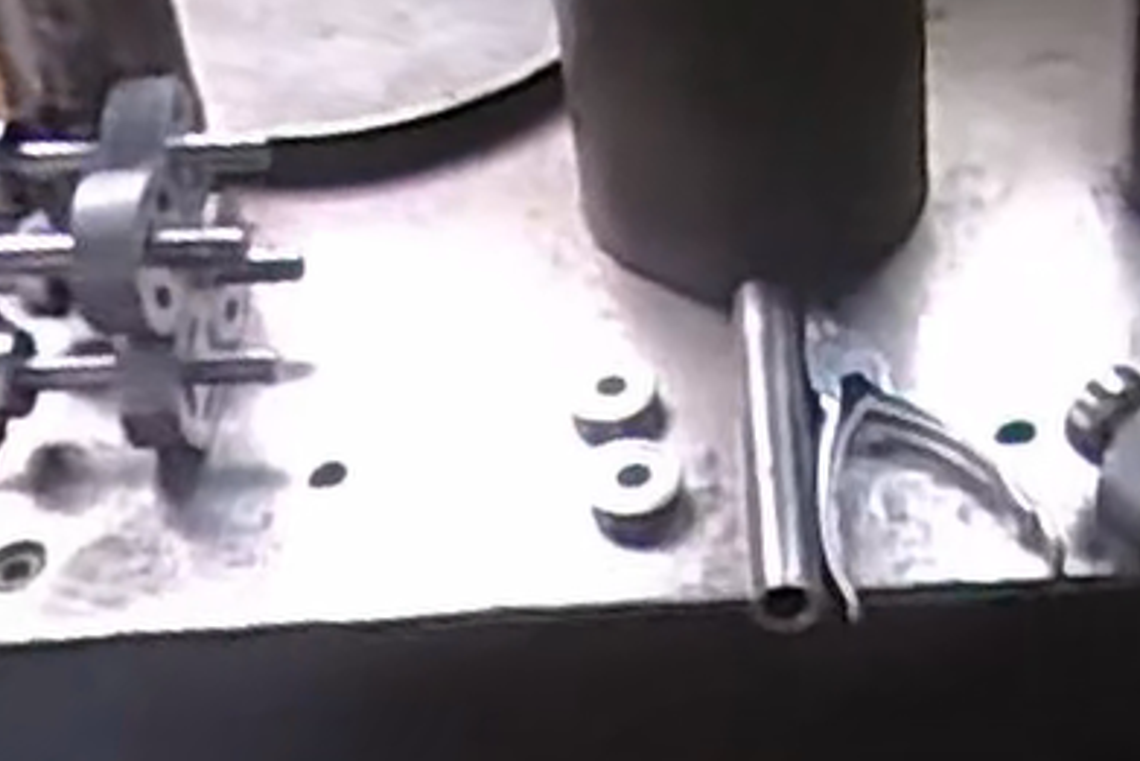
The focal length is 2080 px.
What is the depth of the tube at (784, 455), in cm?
66.9
